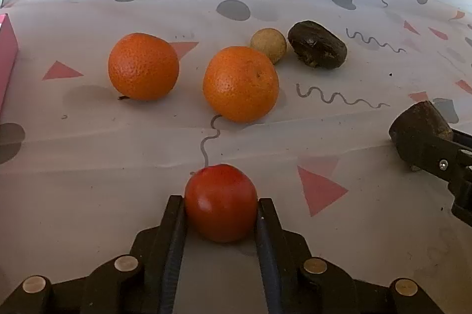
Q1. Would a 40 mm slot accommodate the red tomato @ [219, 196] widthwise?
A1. yes

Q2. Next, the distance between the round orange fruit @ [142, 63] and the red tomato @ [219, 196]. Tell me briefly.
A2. I get 80 mm.

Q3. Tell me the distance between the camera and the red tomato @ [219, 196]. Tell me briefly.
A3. 106 mm or so.

